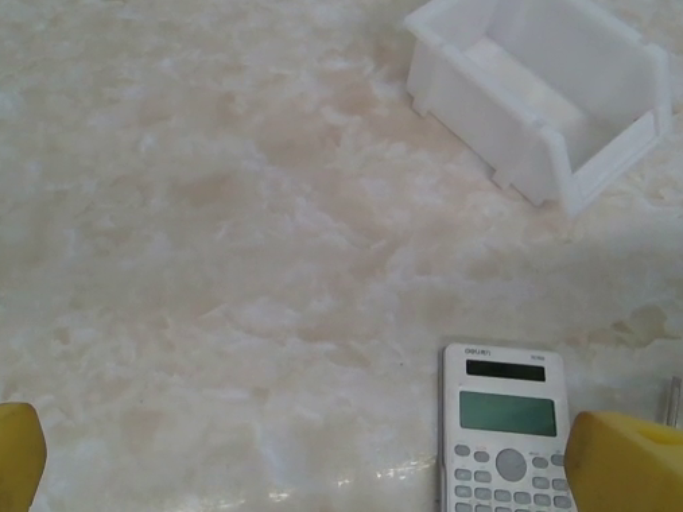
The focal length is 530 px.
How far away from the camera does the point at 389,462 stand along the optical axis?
342 mm

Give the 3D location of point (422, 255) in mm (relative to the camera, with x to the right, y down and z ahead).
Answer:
(59, -1, 399)

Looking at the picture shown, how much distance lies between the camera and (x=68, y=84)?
1.460ft

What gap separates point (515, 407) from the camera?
1.134ft

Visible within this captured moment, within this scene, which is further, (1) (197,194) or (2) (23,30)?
(2) (23,30)

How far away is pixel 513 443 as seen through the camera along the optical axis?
337 mm

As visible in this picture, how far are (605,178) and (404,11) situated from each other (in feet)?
0.79

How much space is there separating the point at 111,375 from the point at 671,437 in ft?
1.12

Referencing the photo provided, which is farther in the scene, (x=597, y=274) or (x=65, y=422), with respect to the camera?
(x=597, y=274)

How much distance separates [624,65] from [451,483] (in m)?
0.32

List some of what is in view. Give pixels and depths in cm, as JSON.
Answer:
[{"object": "bin", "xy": [538, 89], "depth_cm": 46.1}]

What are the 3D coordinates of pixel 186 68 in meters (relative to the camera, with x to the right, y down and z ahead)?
(-0.138, -0.167, 0.457)

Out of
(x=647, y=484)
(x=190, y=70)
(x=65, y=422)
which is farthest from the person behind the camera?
(x=190, y=70)

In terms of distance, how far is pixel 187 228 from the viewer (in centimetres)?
39.8

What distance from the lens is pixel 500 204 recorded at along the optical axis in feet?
1.37

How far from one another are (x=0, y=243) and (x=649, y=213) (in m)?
0.50

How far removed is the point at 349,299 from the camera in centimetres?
38.3

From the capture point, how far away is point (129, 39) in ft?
1.53
